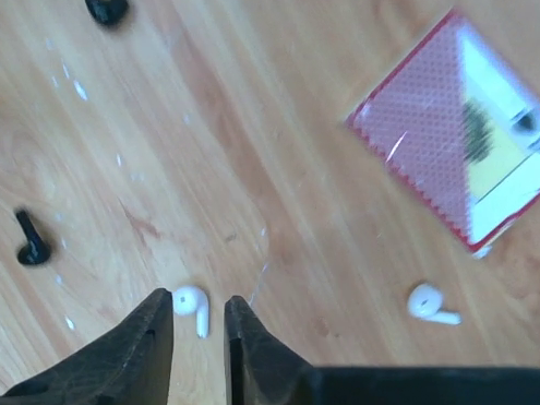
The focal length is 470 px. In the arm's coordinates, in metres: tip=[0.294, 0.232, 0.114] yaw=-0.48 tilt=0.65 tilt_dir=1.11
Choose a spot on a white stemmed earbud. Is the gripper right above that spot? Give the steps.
White stemmed earbud: pixel (423, 302)
Spot straight below the gripper: (209, 237)
Offset right in the picture ≈ 0.111 m
Offset up in the picture ≈ -0.034 m
Picture right, in the arm's axes = (cos(yaw), sin(yaw)) = (cos(-0.48), sin(-0.48)) = (0.887, -0.462)
Picture up, in the arm's axes = (-sin(yaw), cos(yaw)) = (0.462, 0.887)
Move = offset right × picture right + offset up × picture up = 0.111 × (0.887, -0.462) + (-0.034) × (0.462, 0.887) = (0.083, -0.081) m
Target = tip + move = (0.294, 0.232) + (0.083, -0.081) = (0.377, 0.151) m
Length of the move = √(0.083² + (-0.081)²) = 0.116 m
Lined up (within 0.02 m)? 0.116 ≥ 0.02, so no
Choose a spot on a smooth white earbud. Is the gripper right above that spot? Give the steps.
Smooth white earbud: pixel (190, 297)
Spot straight below the gripper: (209, 237)
Offset right in the picture ≈ -0.011 m
Offset up in the picture ≈ -0.034 m
Picture right, in the arm's axes = (cos(yaw), sin(yaw)) = (cos(-0.48), sin(-0.48)) = (0.887, -0.462)
Picture up, in the arm's axes = (-sin(yaw), cos(yaw)) = (0.462, 0.887)
Move = offset right × picture right + offset up × picture up = -0.011 × (0.887, -0.462) + (-0.034) × (0.462, 0.887) = (-0.025, -0.025) m
Target = tip + move = (0.294, 0.232) + (-0.025, -0.025) = (0.269, 0.207) m
Length of the move = √((-0.025)² + (-0.025)²) = 0.035 m
Lined up (within 0.02 m)? 0.035 ≥ 0.02, so no
